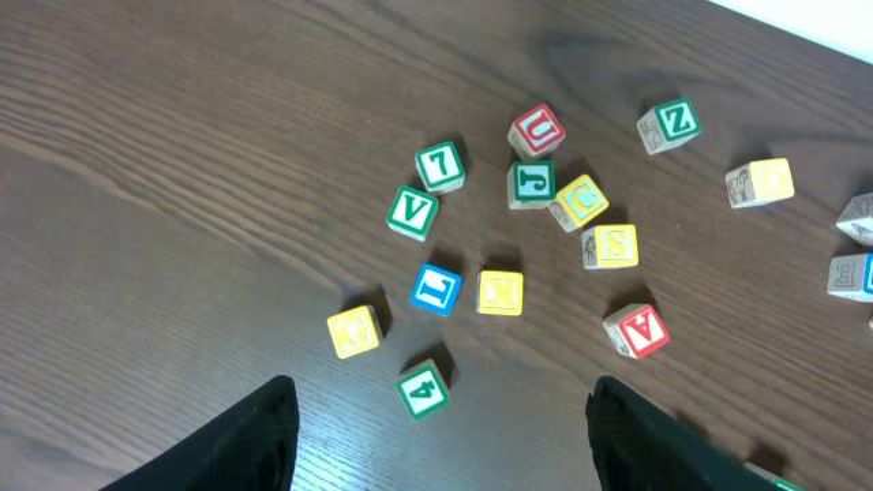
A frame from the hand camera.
Taking horizontal pixel position as a number rising toward the right, does the pale yellow cube @ [610, 251] score lower than the pale-yellow-topped cube @ [356, 333]?
Answer: no
If the pale yellow cube @ [610, 251] tows the pale-yellow-topped cube @ [356, 333] behind it, which way is the pair heading in the image, left or right?
Answer: right
